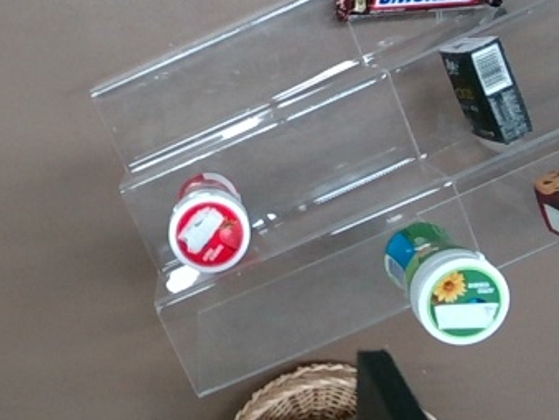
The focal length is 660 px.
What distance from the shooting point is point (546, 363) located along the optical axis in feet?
2.107

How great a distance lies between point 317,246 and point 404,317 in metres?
0.110

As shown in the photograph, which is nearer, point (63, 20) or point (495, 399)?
point (63, 20)

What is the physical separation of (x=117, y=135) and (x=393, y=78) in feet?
0.795

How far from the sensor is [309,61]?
1.818 feet

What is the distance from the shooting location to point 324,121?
57.1 cm

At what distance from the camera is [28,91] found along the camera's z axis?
1.774 feet

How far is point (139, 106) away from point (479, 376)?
394mm

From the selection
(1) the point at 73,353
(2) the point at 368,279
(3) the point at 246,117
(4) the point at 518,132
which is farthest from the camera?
(1) the point at 73,353

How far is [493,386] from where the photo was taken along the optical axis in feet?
2.115

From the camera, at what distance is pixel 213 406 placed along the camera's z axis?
62.7cm

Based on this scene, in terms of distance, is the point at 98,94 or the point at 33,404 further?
the point at 33,404

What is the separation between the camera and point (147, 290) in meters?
0.596

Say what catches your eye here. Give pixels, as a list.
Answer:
- clear stepped stand (340,157)

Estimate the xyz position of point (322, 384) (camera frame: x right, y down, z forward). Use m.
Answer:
(0.036, 0.153, 0.608)

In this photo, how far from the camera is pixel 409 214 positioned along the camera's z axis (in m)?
0.500

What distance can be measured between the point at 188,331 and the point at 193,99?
0.630 feet

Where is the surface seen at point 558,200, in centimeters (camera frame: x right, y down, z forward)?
(17.2, -0.8, 42.9)
